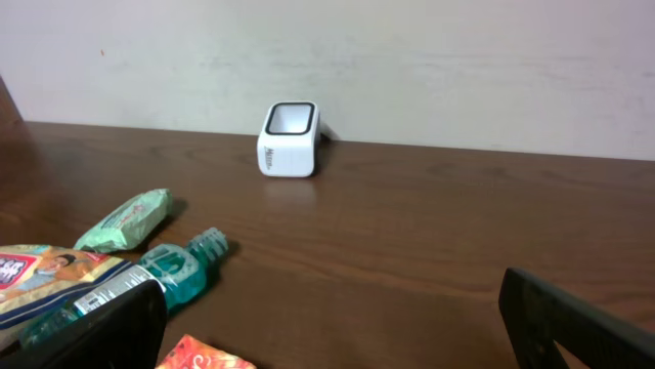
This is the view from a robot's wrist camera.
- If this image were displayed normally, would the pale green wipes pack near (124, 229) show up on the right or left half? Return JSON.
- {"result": "left"}
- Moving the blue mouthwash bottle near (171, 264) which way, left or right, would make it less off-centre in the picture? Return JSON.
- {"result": "right"}
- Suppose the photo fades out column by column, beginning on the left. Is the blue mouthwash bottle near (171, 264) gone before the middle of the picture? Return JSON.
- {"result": "yes"}
